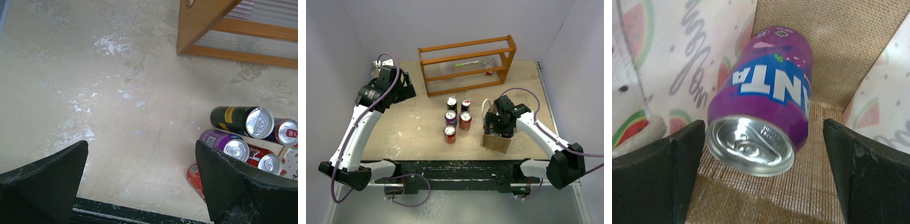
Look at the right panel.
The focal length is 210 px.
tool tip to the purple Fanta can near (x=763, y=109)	1.7 in
